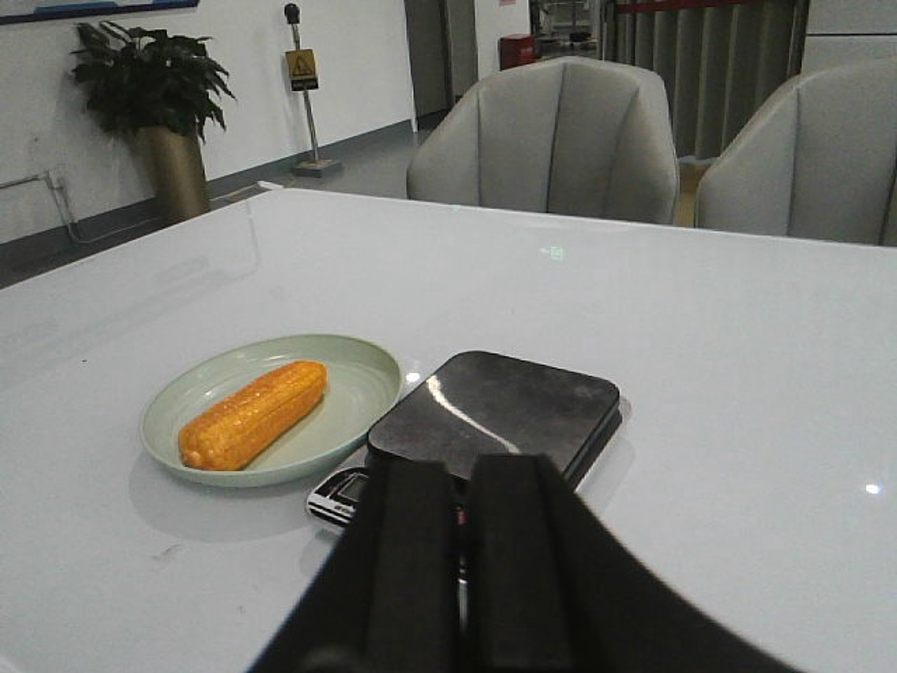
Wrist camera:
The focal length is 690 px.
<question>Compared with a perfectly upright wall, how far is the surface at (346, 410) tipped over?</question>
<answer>87°.</answer>
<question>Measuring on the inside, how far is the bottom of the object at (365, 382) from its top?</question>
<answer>0.9 inches.</answer>
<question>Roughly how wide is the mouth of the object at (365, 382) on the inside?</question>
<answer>7.6 inches.</answer>
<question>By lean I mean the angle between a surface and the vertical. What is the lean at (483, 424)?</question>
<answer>89°.</answer>
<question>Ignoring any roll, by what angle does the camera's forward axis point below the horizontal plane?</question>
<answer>27°.</answer>
